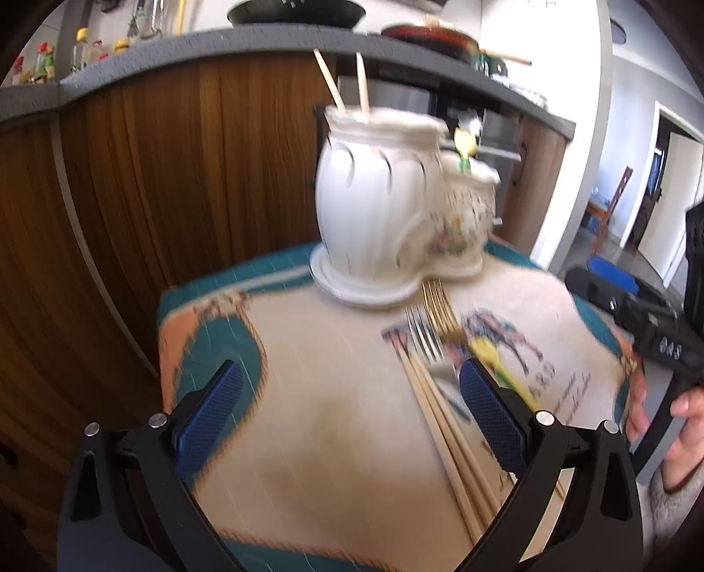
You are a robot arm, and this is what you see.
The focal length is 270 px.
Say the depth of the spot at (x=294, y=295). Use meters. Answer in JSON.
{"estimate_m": 0.235}

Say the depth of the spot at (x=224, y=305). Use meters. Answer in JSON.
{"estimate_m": 0.212}

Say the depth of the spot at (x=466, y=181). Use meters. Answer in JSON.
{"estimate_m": 0.191}

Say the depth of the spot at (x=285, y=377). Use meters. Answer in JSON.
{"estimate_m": 0.172}

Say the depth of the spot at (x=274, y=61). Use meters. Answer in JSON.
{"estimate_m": 0.289}

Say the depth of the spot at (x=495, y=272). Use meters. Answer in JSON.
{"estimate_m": 0.291}

